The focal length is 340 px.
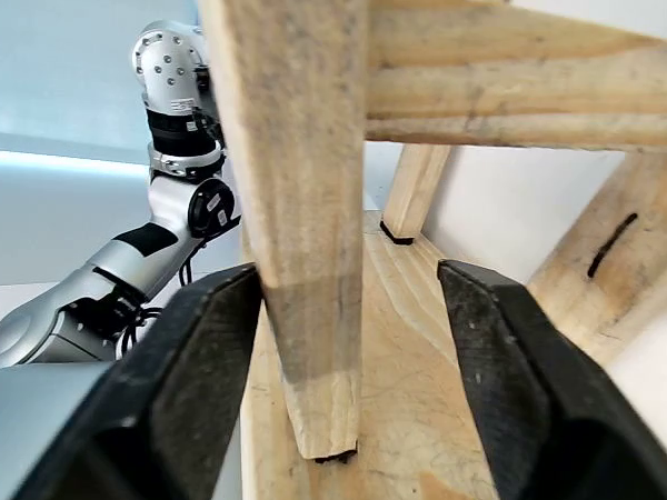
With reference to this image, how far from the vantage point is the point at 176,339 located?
62 mm

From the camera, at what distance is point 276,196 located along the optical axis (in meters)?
0.069

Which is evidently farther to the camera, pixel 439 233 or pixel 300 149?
pixel 439 233

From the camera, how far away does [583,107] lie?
0.240ft

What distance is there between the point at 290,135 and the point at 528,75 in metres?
0.050

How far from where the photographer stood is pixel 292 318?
3.33 inches

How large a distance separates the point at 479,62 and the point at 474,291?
0.158 ft

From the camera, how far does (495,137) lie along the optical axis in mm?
75

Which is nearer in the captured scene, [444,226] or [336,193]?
[336,193]

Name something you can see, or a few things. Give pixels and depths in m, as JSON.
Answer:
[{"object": "leg", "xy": [308, 205], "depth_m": 0.071}, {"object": "crossbar", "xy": [518, 82], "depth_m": 0.069}]

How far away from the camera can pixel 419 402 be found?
5.22 inches

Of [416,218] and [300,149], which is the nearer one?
[300,149]

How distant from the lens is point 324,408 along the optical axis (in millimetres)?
101

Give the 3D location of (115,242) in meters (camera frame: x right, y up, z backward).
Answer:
(-0.210, 0.007, -0.336)

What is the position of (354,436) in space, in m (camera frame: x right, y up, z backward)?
(0.007, -0.061, -0.110)

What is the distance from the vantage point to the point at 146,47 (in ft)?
0.948

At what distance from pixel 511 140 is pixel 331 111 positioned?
42mm
